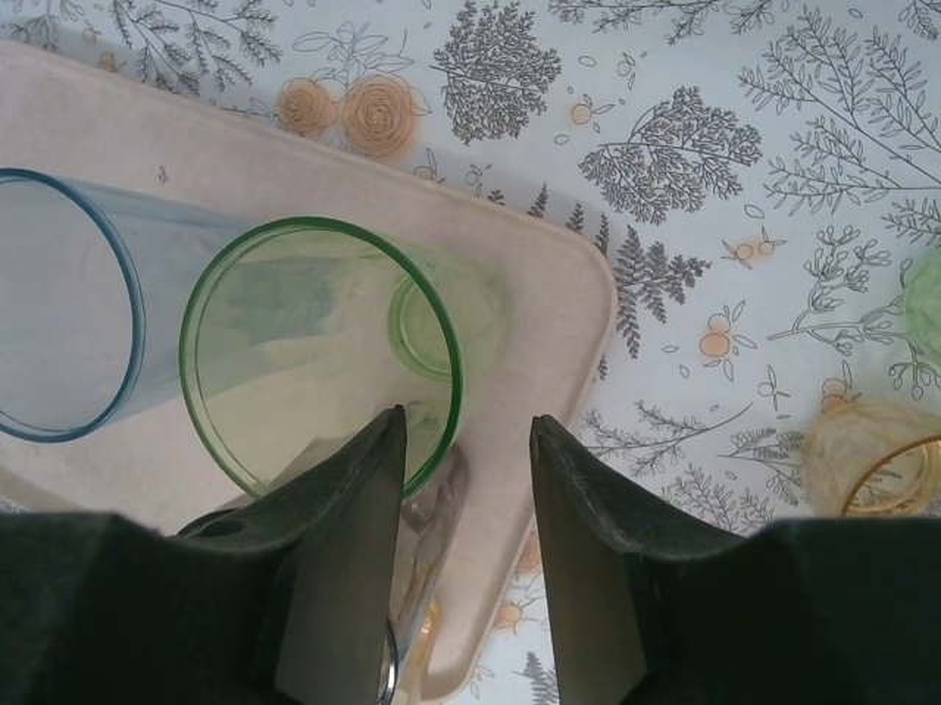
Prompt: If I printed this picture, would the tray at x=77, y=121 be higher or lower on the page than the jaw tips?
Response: In the picture, the tray at x=77, y=121 appears higher than the jaw tips.

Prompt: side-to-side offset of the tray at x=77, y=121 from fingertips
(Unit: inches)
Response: Seen from the wrist camera, the tray is offset from the fingertips by 9 in to the left.

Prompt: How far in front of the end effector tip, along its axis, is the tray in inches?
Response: To be level with the tray, the gripper must still advance 9 in.

